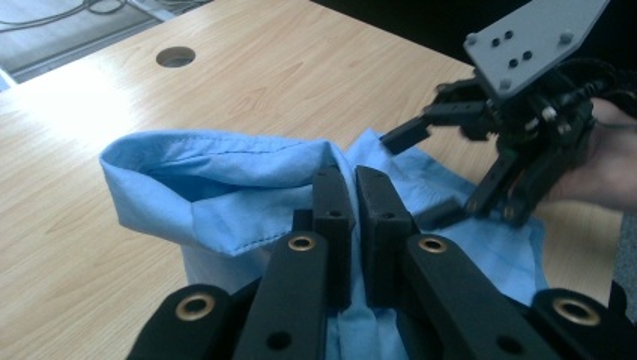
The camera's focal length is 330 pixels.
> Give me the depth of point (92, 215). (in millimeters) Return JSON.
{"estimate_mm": 276}
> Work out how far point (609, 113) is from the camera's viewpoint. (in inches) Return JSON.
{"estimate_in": 8.2}
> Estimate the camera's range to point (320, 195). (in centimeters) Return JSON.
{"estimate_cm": 9.1}
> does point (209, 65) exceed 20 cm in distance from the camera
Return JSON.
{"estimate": true}
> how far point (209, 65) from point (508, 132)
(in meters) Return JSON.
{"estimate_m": 0.351}
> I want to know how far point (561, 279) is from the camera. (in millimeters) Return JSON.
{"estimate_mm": 264}
